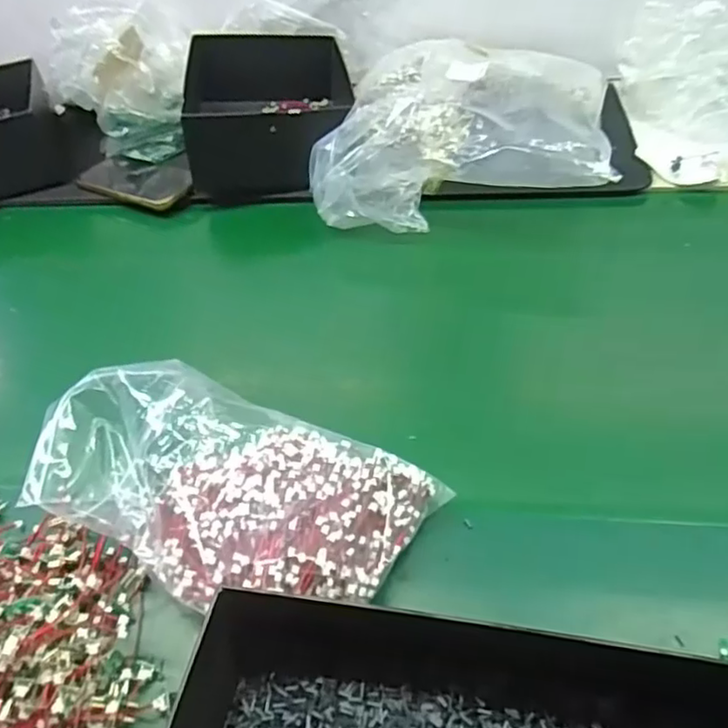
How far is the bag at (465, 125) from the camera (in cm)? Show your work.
Endpoints: (310, 168), (606, 86)
Real size ≈ 33.5 cm
Size in the image = √((606 - 310)² + (168 - 86)²) = 307 px
Focal length ≈ 640 px
Depth = focal length × real size / size in the image = 640 × 33.5 / 307 = 69.8 cm
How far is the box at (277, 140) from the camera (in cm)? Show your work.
Endpoints: (182, 105), (352, 105)
Real size ≈ 20.7 cm
Size in the image = 352 - 182 = 170 px
Depth = focal length × real size / size in the image = 640 × 20.7 / 170 = 77.9 cm
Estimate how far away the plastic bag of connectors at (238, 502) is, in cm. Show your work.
Endpoints: (43, 423), (389, 574)
Real size ≈ 22.5 cm
Size in the image = √((389 - 43)² + (574 - 423)²) = 378 px
Depth = focal length × real size / size in the image = 640 × 22.5 / 378 = 38.1 cm
